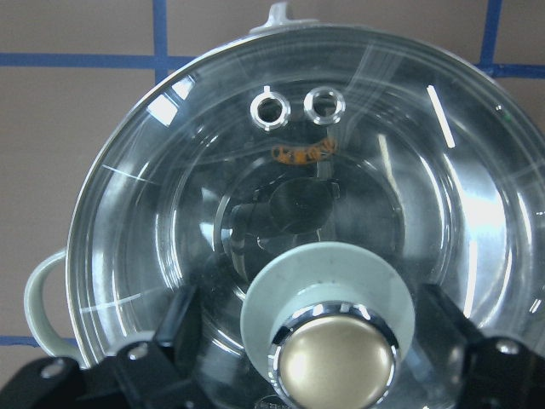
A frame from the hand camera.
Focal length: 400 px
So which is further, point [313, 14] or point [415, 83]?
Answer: Point [313, 14].
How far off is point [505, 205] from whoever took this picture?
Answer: ~18.2 cm.
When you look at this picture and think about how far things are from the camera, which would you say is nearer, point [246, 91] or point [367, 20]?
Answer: Point [246, 91].
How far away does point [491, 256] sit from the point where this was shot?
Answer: ~19.0 cm.
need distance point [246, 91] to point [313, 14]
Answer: ~14.3 cm.
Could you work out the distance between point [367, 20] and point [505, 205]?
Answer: ~17.5 cm.
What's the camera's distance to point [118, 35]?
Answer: ~29.4 cm.
